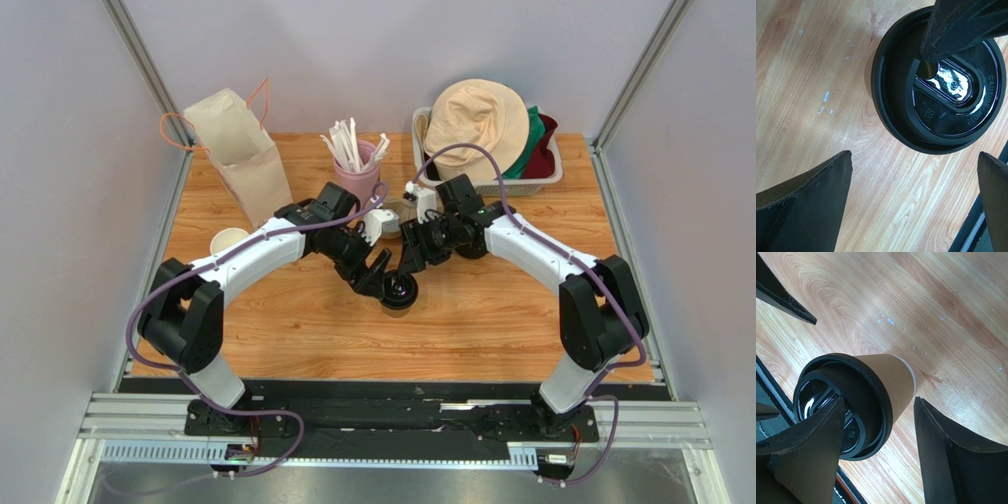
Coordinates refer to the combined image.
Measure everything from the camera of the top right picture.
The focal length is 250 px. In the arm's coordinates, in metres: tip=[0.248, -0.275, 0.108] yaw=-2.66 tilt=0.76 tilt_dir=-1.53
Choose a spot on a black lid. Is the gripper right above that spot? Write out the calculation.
Black lid: at (955, 123)
Where the gripper would land: (875, 127)
Gap right in the image ≈ 0.024 m
Gap up in the image ≈ 0.021 m
Image right, in the arm's axes = (cos(yaw), sin(yaw)) = (cos(-2.66), sin(-2.66)) = (-0.886, -0.463)
Image up, in the arm's axes = (-sin(yaw), cos(yaw)) = (0.463, -0.886)
Move = gap right * image right + gap up * image up = 0.024 * (-0.886, -0.463) + 0.021 * (0.463, -0.886) = (-0.012, -0.030) m
Target = tip + move = (0.248, -0.275) + (-0.012, -0.030) = (0.236, -0.305) m
Length of the move = sqrt((-0.012)^2 + (-0.030)^2) = 0.032 m
Lined up (within 0.02 m)? 0.032 >= 0.02, so no
